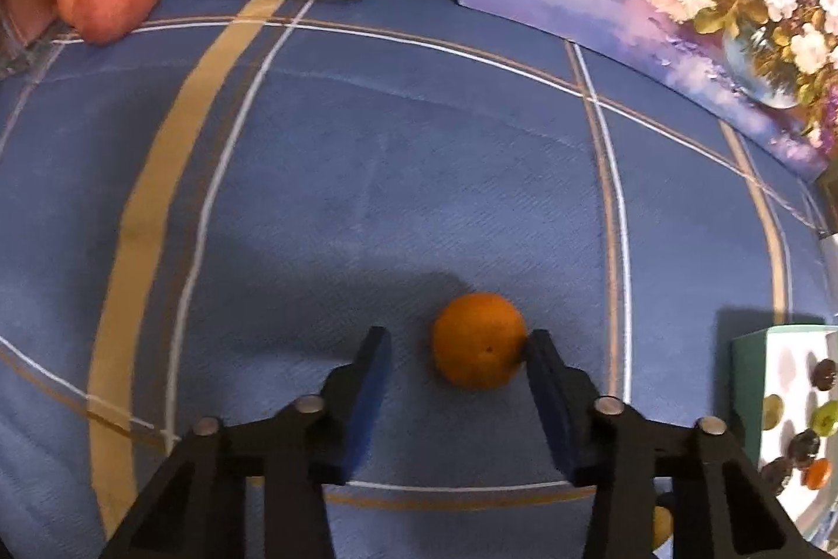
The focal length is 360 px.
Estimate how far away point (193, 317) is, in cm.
11.0
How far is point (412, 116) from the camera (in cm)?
17.0
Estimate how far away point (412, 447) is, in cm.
11.8
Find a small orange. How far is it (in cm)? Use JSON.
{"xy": [479, 335], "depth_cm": 11.6}
